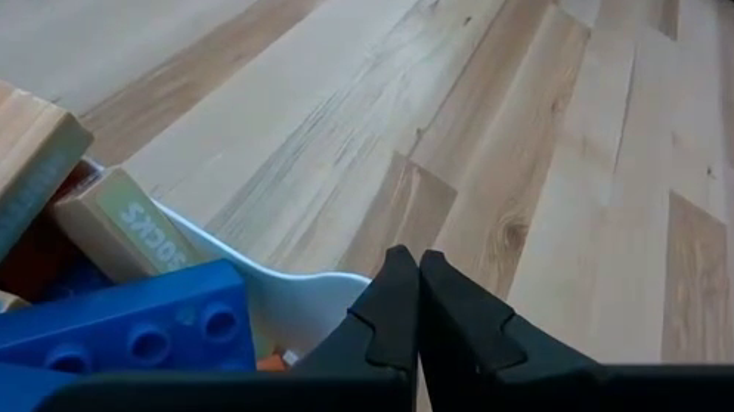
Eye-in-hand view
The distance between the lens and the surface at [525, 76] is 13.2 inches.
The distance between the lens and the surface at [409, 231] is 9.1 inches.
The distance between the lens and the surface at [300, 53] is 10.6 inches.
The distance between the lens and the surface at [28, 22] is 8.6 inches.
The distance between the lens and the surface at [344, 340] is 2.6 inches.
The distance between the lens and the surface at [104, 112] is 8.2 inches.
